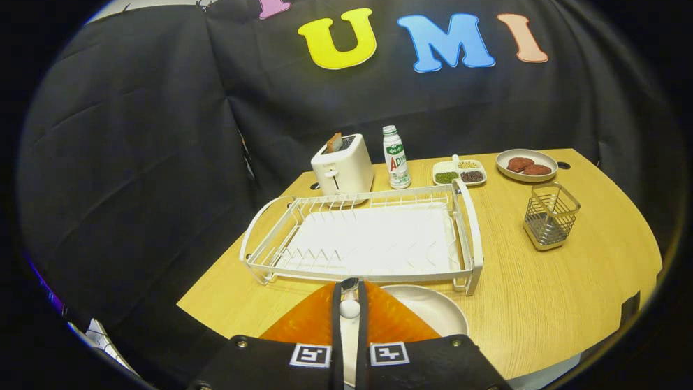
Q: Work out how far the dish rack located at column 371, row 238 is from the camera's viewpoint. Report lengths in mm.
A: It's about 448 millimeters away.
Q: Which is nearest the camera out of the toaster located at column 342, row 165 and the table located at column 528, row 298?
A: The table, by the look of it.
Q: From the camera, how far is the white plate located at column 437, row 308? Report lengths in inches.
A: About 10.0 inches.
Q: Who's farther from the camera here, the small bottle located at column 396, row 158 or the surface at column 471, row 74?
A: The surface at column 471, row 74, I'd say.
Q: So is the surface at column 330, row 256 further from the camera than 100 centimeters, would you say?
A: no
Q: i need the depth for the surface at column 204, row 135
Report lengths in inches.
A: Roughly 32.8 inches.
